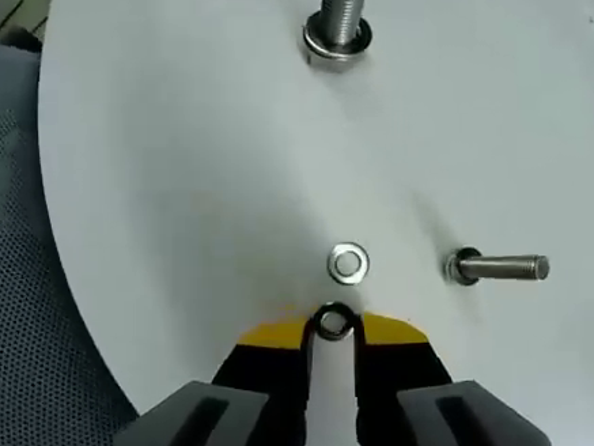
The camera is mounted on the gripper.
### Give me the direct distance from pixel (124, 140) to pixel (133, 355). Measure in centimetres. Just the number.
11.4

### How far are pixel (166, 18) and pixel (341, 186) from each other, in centimetres? Just the number.
16.0

### I'd like to know the distance between pixel (223, 127) and pixel (239, 65). Measure in centimetres. Just the number.
3.7

